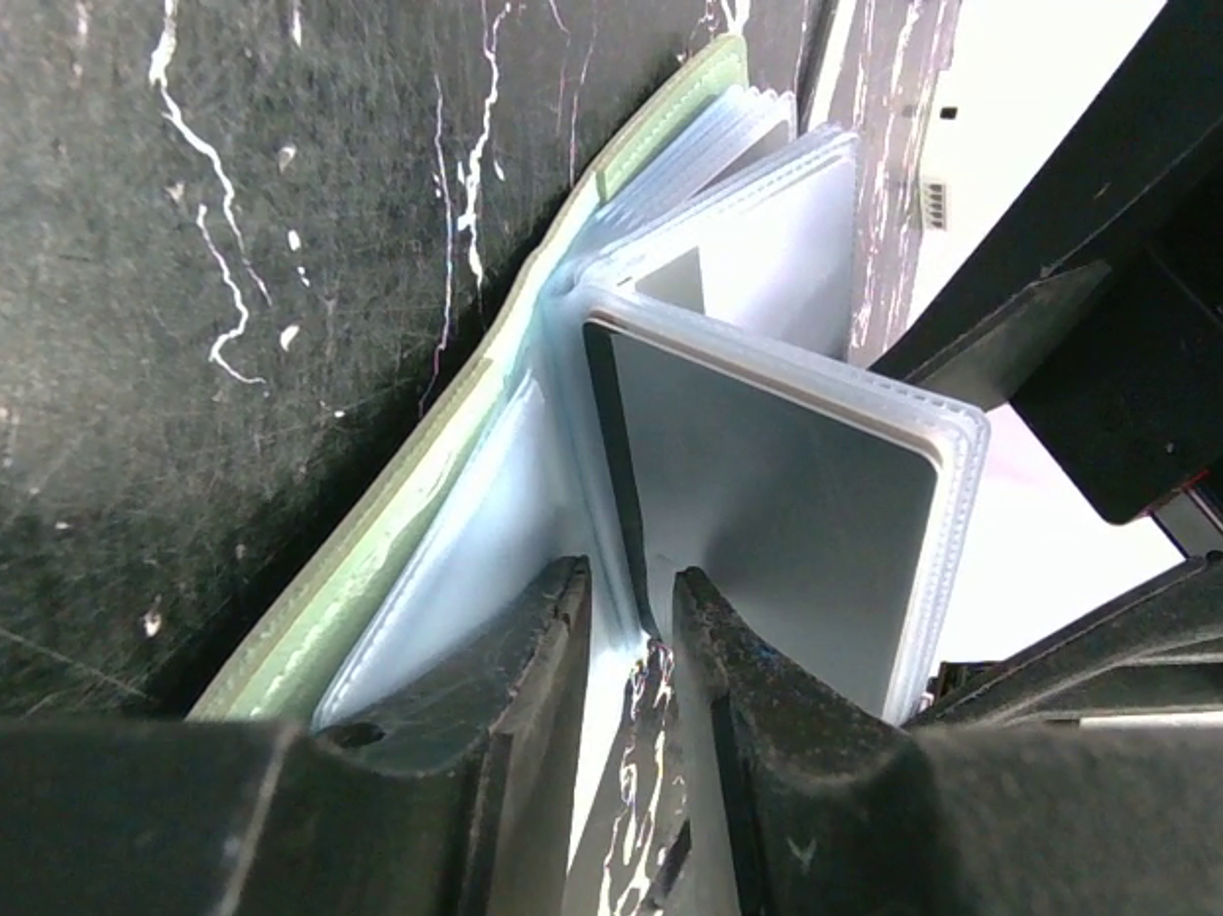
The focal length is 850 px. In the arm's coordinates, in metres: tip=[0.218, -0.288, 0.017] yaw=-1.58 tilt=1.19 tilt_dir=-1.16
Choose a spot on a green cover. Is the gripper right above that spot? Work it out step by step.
Green cover: at (274, 679)
Going straight down, the gripper lands at: (619, 579)
Error right in the image ≈ -0.070 m
Error up in the image ≈ 0.033 m (measured parallel to the ground, though from here the point appears below the landing spot)
Image right, in the arm's axes = (cos(yaw), sin(yaw)) = (cos(-1.58), sin(-1.58)) = (-0.009, -1.000)
Image up, in the arm's axes = (-sin(yaw), cos(yaw)) = (1.000, -0.009)
Move = error right × image right + error up × image up = -0.070 × (-0.009, -1.000) + 0.033 × (1.000, -0.009) = (0.034, 0.070) m
Goal = tip + move = (0.218, -0.288) + (0.034, 0.070) = (0.252, -0.218) m
Distance to move = √(0.034² + 0.070²) = 0.078 m
Lined up (within 0.02 m)? 0.078 ≥ 0.02, so no
